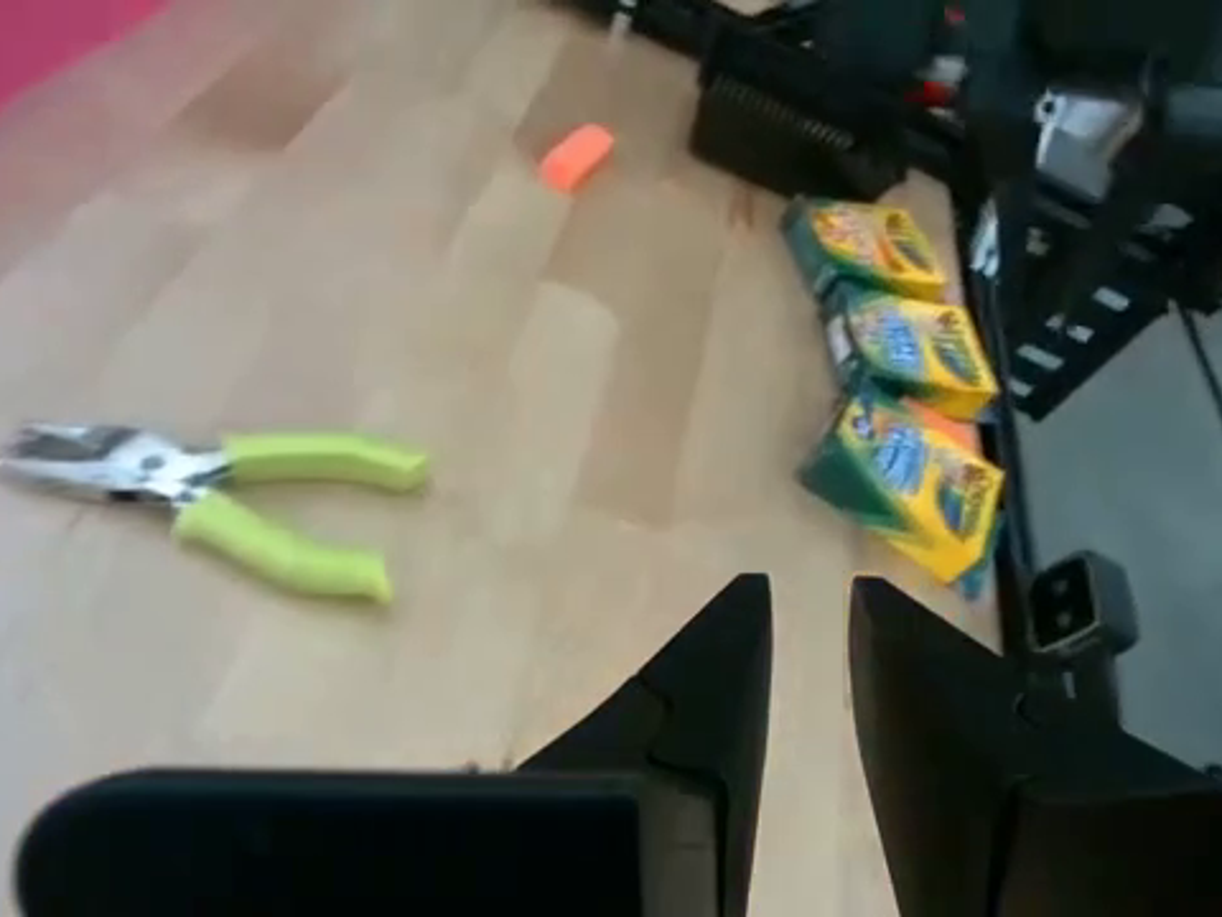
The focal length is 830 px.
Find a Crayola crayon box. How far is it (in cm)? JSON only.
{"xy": [892, 469], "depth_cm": 42.9}
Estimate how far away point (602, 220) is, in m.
0.49
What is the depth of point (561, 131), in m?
0.52
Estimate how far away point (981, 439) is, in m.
0.53
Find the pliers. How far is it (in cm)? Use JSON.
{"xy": [100, 462], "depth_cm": 28.1}
